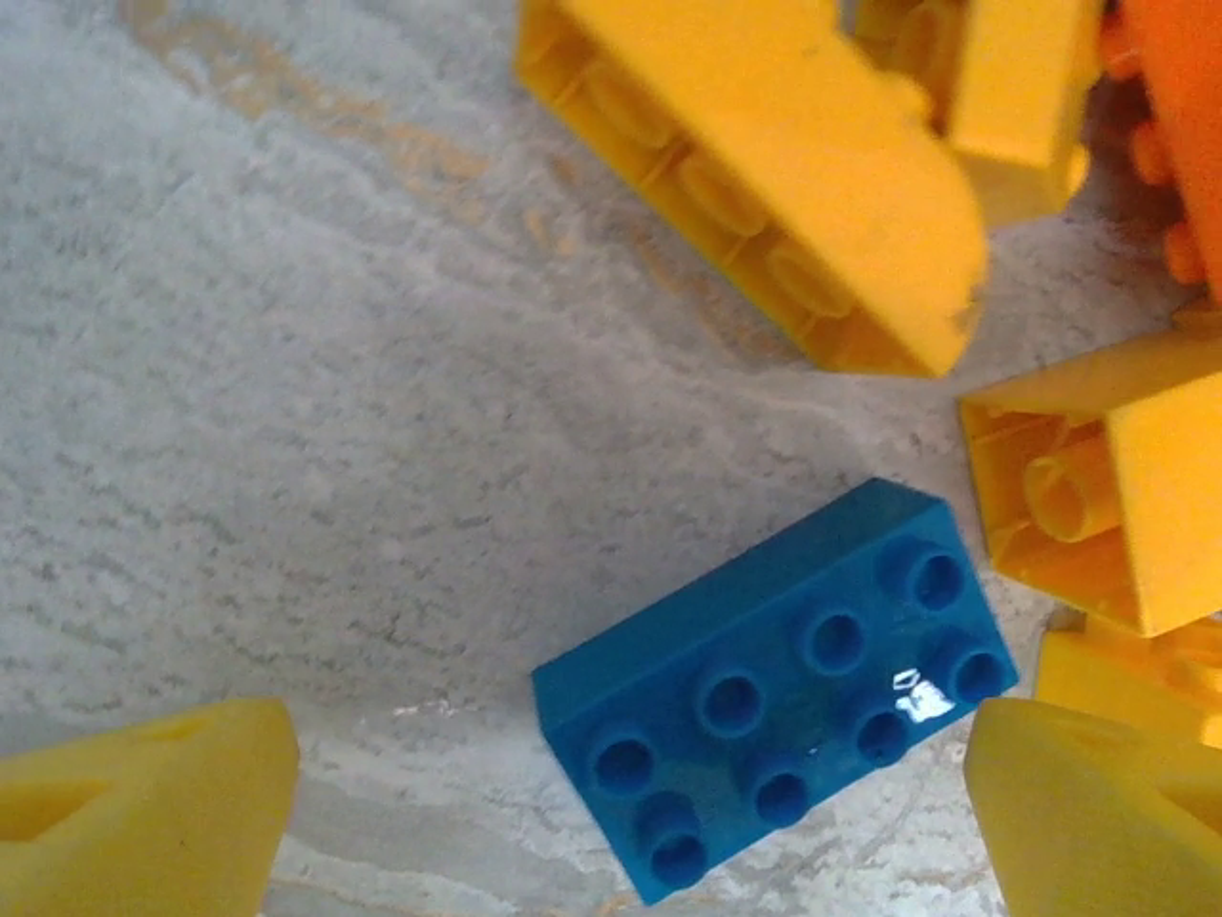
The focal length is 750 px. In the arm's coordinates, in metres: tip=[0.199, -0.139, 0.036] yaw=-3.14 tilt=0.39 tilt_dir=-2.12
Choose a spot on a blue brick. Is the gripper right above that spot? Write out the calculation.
Blue brick: at (774, 688)
Spot straight below the gripper: (621, 721)
Error right in the picture ≈ 0.021 m
Error up in the picture ≈ 0.003 m
Picture right, in the arm's axes = (cos(yaw), sin(yaw)) = (cos(-3.14), sin(-3.14)) = (-1.000, -0.002)
Picture up, in the arm's axes = (-sin(yaw), cos(yaw)) = (0.002, -1.000)
Move = error right × picture right + error up × picture up = 0.021 × (-1.000, -0.002) + 0.003 × (0.002, -1.000) = (-0.021, -0.003) m
Goal = tip + move = (0.199, -0.139) + (-0.021, -0.003) = (0.178, -0.142) m
Distance to move = √((-0.021)² + (-0.003)²) = 0.021 m
Lined up (within 0.02 m)? 0.021 ≥ 0.02, so no
